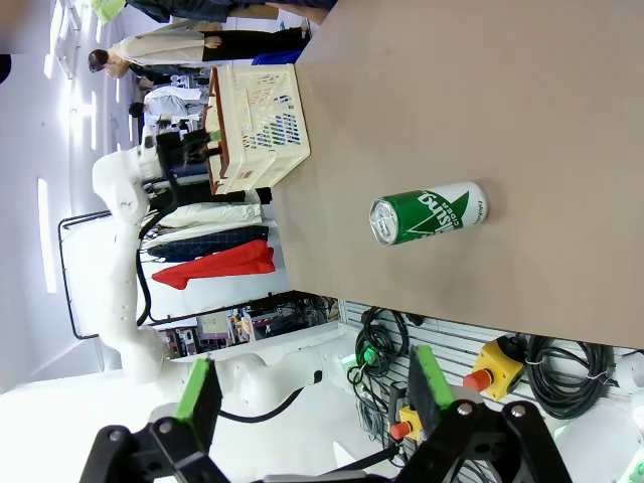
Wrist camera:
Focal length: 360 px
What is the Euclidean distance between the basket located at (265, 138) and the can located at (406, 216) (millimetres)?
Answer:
approx 554 mm
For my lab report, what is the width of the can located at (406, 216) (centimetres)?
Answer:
It's about 4.7 cm across.
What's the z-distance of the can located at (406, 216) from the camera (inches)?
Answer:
13.6 in from the camera.
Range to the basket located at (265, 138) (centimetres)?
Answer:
The basket located at (265, 138) sits about 80.6 cm away.
